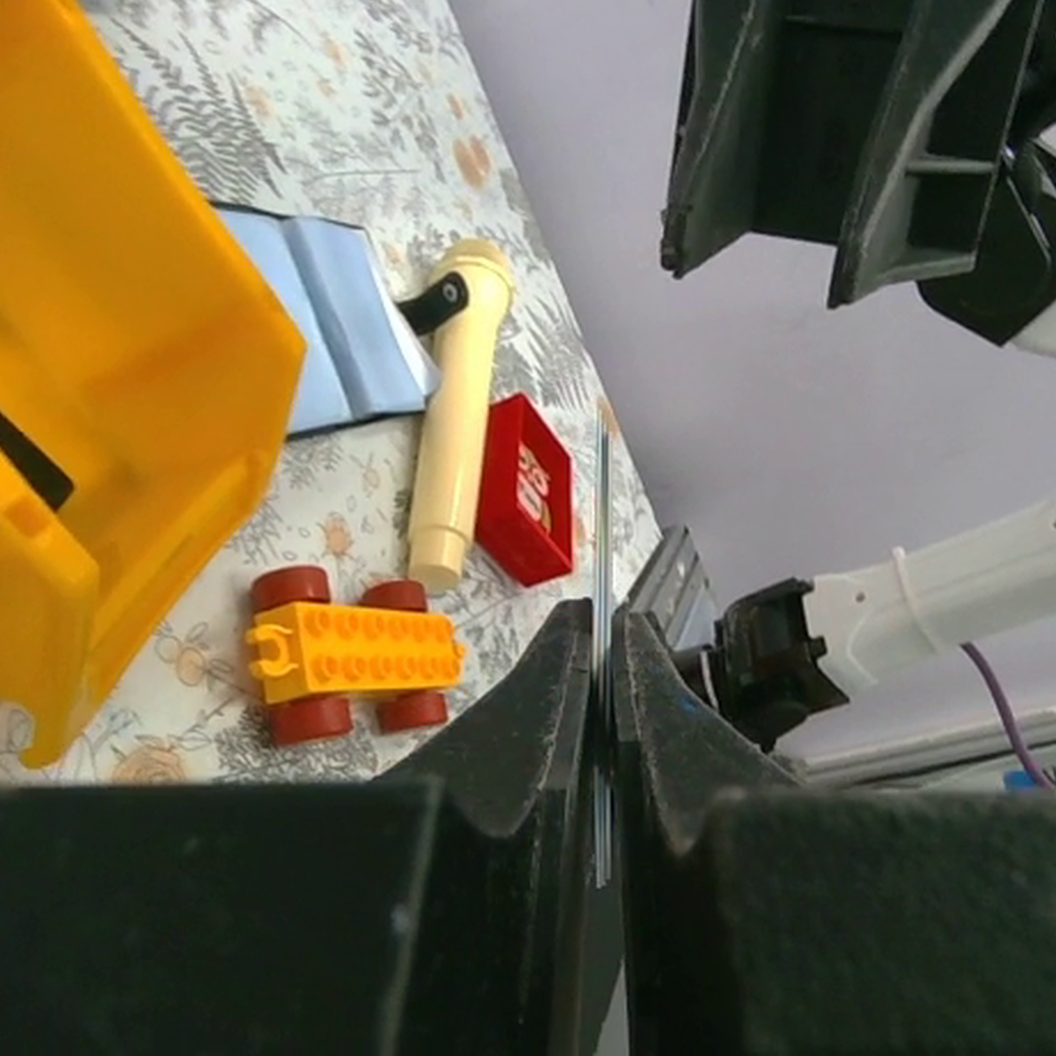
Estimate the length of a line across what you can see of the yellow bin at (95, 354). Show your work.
Physical size ≈ 16.9 cm
Opposite edges: (98, 40), (98, 708)
Apparent size = 708 - 40 = 668 px
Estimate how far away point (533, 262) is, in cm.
74.8
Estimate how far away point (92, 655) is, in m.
0.21
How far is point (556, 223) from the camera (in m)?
0.83
